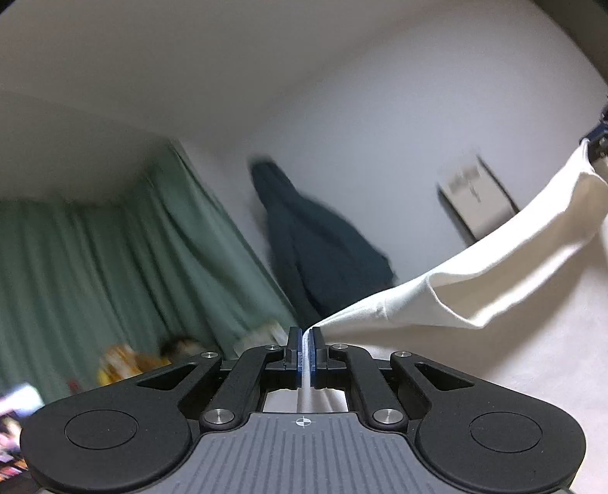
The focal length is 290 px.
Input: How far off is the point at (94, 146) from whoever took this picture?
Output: It's about 1.15 m away.
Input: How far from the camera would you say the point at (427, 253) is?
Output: I'd say 1.60 m.
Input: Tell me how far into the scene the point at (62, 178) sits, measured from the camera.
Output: The camera is 1.13 m from the point at (62, 178).
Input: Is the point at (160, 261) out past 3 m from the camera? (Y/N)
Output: N
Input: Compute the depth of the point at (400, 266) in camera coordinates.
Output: Roughly 1.65 m from the viewpoint.
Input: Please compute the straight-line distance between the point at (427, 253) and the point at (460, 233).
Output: My estimate is 0.24 m.
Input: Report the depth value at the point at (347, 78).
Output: It's 1.73 m away.
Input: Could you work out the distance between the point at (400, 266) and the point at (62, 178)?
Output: I'd say 1.99 m.
